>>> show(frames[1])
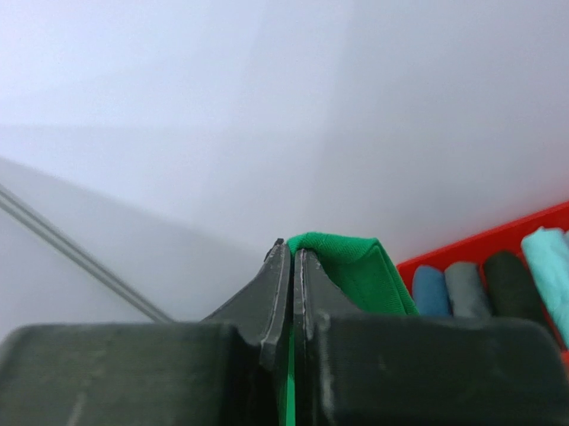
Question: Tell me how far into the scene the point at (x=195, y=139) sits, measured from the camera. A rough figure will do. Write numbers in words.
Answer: thirty inches

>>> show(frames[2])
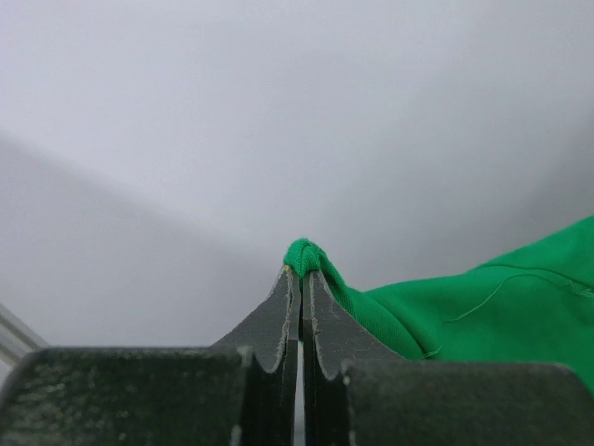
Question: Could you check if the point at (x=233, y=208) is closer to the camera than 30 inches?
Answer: yes

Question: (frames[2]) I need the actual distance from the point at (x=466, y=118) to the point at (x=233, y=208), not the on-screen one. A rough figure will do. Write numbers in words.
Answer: ten inches

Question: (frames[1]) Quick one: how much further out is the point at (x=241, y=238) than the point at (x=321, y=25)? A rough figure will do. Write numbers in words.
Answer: twelve inches

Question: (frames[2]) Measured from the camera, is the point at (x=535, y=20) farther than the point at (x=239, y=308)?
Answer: no

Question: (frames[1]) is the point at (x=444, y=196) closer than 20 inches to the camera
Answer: no

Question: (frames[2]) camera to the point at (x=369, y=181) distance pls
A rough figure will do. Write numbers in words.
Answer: seventeen inches

